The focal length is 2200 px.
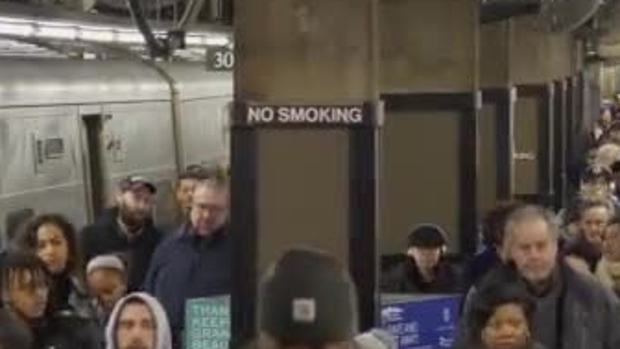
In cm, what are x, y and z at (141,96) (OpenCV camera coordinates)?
(-130, -60, 1706)

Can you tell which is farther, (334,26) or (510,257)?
(334,26)

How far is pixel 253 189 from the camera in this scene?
9.62m

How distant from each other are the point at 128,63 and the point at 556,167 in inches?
427

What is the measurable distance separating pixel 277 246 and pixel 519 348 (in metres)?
3.32

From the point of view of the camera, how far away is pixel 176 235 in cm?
980

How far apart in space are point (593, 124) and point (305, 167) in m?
33.4

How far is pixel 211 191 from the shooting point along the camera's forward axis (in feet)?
31.3

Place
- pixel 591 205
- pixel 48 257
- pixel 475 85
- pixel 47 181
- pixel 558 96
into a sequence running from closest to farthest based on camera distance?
pixel 48 257
pixel 591 205
pixel 47 181
pixel 475 85
pixel 558 96

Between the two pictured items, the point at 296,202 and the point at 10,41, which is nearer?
the point at 296,202

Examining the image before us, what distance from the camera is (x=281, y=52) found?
31.5ft

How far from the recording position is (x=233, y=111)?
9591 mm

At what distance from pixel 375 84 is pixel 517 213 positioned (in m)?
2.35

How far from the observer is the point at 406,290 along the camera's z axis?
1032cm

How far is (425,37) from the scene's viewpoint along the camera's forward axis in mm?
17234

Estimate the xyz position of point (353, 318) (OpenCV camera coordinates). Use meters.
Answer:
(0.08, 0.27, 4.08)

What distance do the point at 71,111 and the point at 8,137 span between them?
67.1 inches

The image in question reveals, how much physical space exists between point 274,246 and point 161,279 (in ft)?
1.70

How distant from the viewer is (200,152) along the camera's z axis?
1920 cm

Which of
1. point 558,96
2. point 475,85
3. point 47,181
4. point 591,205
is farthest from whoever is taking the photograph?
point 558,96

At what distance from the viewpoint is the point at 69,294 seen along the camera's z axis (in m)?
9.09

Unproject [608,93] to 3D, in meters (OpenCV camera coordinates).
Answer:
(8.61, -2.35, 63.48)

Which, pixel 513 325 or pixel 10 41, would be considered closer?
pixel 513 325
